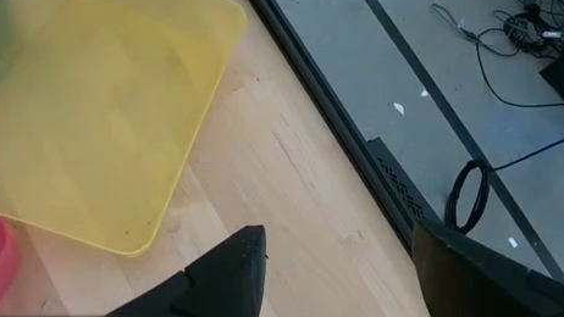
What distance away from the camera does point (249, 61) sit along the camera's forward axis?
44.4cm

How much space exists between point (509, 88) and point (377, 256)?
1.809m

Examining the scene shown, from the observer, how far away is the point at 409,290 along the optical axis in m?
0.401

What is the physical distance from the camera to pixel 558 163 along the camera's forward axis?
5.805 feet

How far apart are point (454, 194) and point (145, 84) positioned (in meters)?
1.321

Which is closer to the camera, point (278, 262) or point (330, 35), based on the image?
point (278, 262)

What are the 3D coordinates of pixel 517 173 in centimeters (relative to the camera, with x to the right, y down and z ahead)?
(102.6, 6.6, 166.0)

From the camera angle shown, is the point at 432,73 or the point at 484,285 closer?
the point at 484,285

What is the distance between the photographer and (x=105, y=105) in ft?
1.238

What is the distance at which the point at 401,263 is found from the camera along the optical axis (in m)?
0.409

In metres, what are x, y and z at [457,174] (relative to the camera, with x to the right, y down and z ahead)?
(0.708, 0.067, 1.552)

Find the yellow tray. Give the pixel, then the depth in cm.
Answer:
(81,129), 36.3 cm

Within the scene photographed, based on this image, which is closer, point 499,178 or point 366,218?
point 366,218

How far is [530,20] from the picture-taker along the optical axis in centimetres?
203.4

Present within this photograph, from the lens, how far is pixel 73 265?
322 mm

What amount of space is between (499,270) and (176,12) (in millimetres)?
407

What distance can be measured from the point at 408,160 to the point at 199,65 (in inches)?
48.56

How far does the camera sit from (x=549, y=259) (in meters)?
1.547
